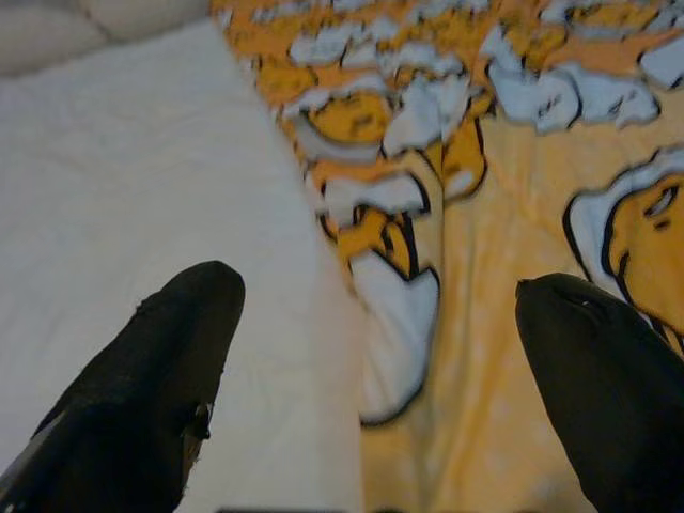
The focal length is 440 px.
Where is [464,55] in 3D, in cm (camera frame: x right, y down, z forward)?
(16.6, -27.9, 59.0)

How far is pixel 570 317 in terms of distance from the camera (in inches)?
3.14

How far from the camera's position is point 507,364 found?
255 millimetres

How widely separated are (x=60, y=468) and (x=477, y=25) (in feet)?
2.502

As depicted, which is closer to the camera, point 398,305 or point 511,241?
point 398,305

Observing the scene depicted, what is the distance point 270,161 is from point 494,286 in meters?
0.308

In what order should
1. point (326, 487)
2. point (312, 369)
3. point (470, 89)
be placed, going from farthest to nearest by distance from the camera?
1. point (470, 89)
2. point (312, 369)
3. point (326, 487)

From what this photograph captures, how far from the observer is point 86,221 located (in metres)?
0.480

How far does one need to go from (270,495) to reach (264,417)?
4.6cm

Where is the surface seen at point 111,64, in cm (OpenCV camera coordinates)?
(-47.2, -40.0, 88.8)

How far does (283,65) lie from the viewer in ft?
2.268

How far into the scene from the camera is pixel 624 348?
0.225 ft

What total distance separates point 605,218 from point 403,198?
14.7cm

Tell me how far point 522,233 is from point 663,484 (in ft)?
0.919

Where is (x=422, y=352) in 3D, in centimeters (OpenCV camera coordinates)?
(4.6, 5.3, 25.0)

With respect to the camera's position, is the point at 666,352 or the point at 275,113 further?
the point at 275,113

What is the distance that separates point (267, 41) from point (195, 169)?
405mm

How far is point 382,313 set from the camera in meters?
0.258

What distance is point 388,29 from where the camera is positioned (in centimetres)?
71.9

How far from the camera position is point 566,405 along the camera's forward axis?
0.260 feet

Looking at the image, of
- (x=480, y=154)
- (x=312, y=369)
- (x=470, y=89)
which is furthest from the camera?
(x=470, y=89)

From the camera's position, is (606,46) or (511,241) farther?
(606,46)

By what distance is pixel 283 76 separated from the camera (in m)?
0.657
